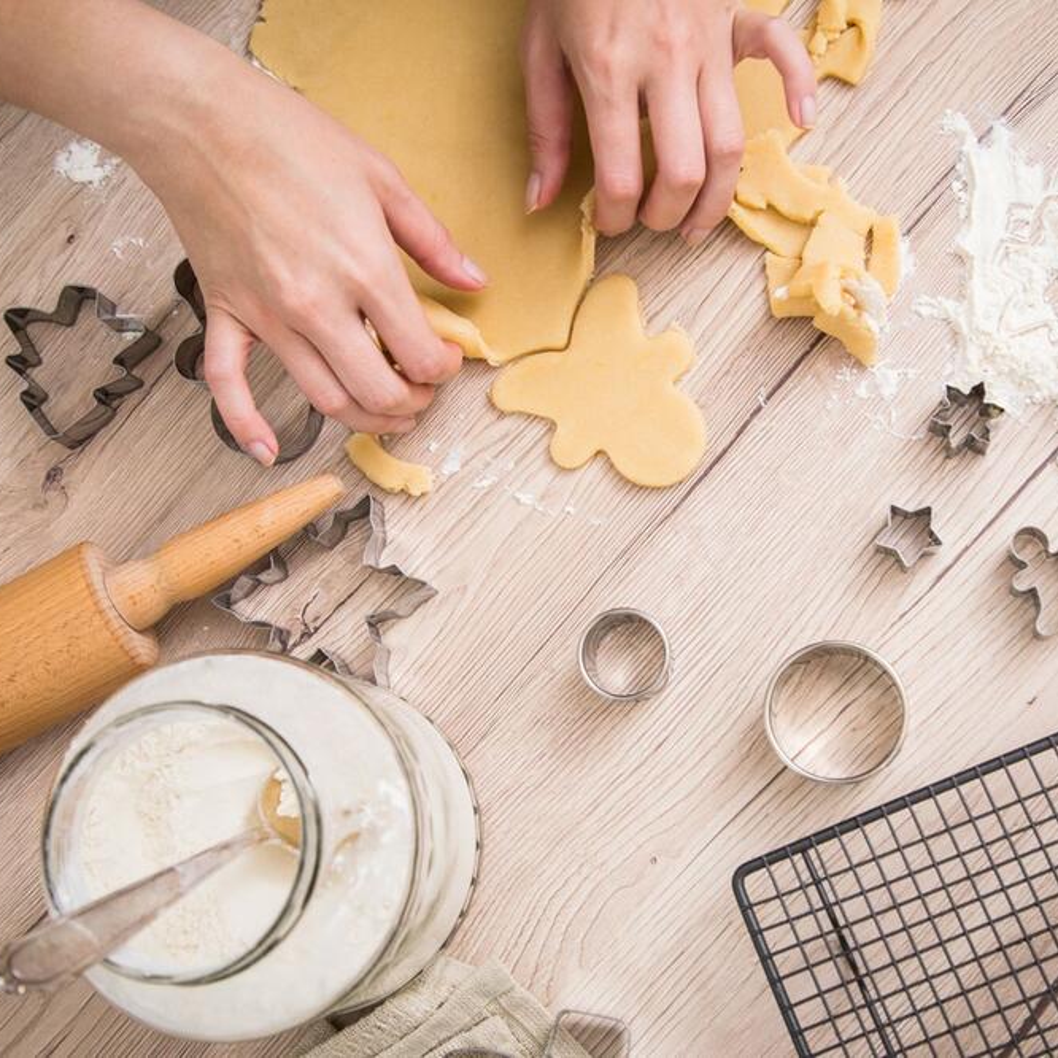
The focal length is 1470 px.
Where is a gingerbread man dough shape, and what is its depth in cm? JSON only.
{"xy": [612, 391], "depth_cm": 65.1}
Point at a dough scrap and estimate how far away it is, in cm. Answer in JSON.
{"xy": [818, 247], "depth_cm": 64.4}
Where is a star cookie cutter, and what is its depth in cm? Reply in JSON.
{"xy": [329, 540], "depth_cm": 65.6}
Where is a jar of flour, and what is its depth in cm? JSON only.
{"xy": [275, 888], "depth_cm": 49.9}
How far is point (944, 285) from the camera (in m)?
0.652
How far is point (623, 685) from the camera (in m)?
0.644
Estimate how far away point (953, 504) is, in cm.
64.1
